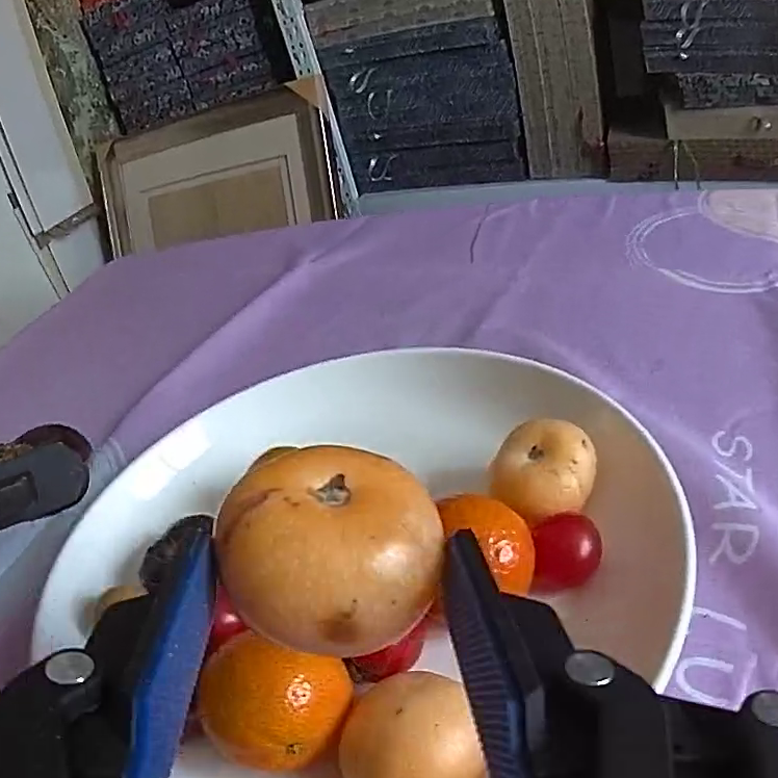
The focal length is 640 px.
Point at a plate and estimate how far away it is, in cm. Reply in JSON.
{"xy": [435, 410], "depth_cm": 31.1}
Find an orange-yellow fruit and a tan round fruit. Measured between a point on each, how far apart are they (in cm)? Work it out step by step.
Orange-yellow fruit: at (412, 757), depth ≈ 15.5 cm
Tan round fruit: at (331, 537), depth ≈ 11.2 cm
Gap in the image plane ≈ 7.9 cm
Depth gap = 15.5 - 11.2 = 4.3 cm
Total distance = √(gap in the image plane² + depth gap²) = √(7.9² + 4.3²) = 9.0 cm
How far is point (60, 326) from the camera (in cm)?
64.0
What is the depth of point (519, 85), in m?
1.125
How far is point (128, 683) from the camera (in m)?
0.074
